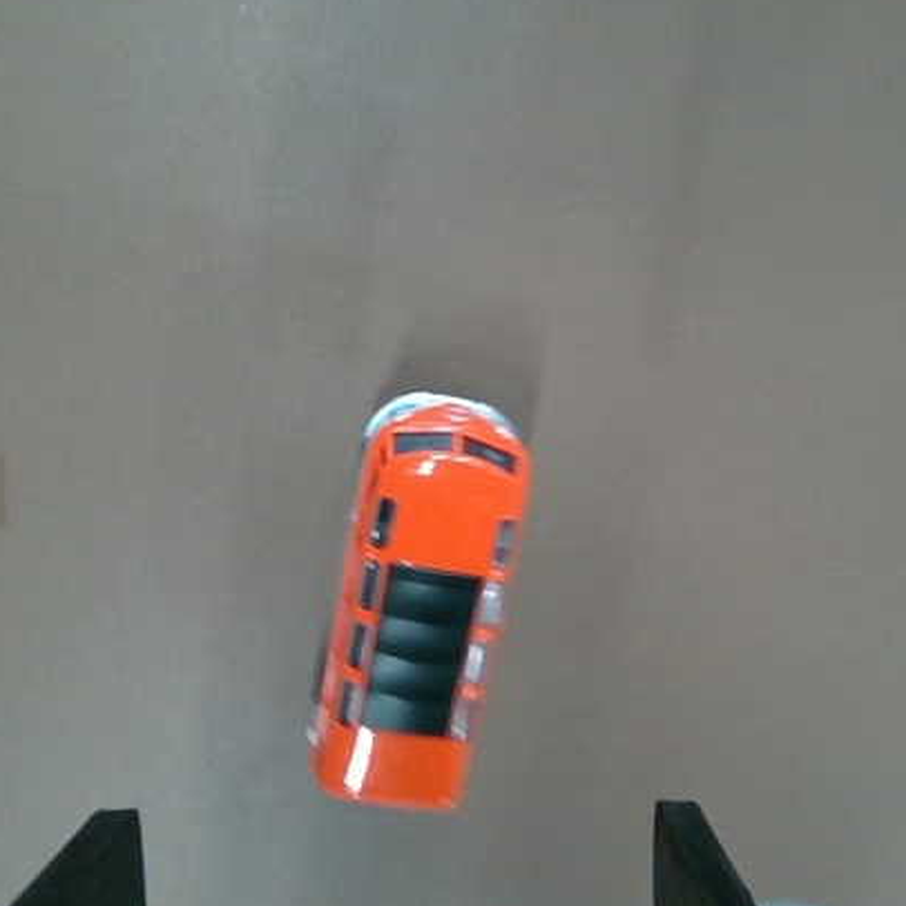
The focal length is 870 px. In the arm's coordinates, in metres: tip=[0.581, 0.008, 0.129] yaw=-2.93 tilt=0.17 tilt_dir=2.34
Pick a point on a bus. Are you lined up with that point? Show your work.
Bus: at (422, 641)
Spot straight below the gripper: (393, 642)
Gap right in the image ≈ 0.009 m
Gap up in the image ≈ -0.001 m
Image right, in the arm's axes = (cos(yaw), sin(yaw)) = (cos(-2.93), sin(-2.93)) = (-0.978, -0.210)
Image up, in the arm's axes = (-sin(yaw), cos(yaw)) = (0.210, -0.978)
Move = gap right × image right + gap up × image up = 0.009 × (-0.978, -0.210) + (-0.001) × (0.210, -0.978) = (-0.009, -0.001) m
New position = tip + move = (0.581, 0.008) + (-0.009, -0.001) = (0.572, 0.007) m
Distance to move = √((-0.009)² + (-0.001)²) = 0.009 m
Lined up (within 0.02 m)? 0.009 < 0.02, so yes
